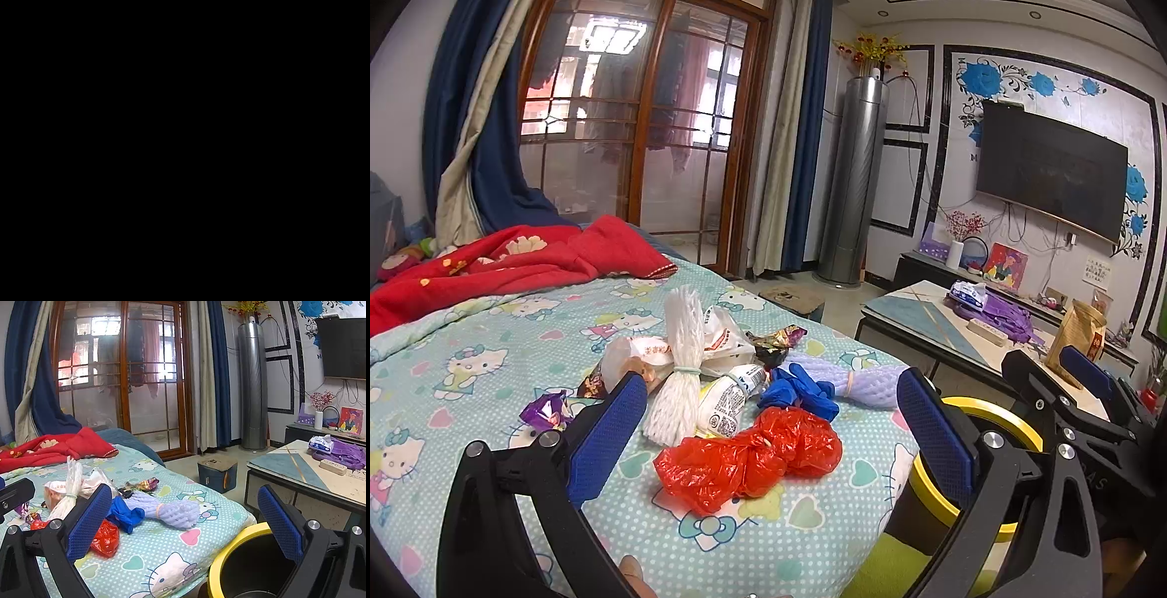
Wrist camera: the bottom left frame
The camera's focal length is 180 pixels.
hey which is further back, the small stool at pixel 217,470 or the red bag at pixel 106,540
The small stool

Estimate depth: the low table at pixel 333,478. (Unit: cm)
60.3 centimeters

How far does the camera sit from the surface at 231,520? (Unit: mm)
299 millimeters

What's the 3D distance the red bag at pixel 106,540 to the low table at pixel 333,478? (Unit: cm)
88.3 centimeters

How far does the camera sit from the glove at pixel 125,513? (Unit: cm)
27.0 centimeters

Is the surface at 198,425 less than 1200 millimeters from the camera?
No

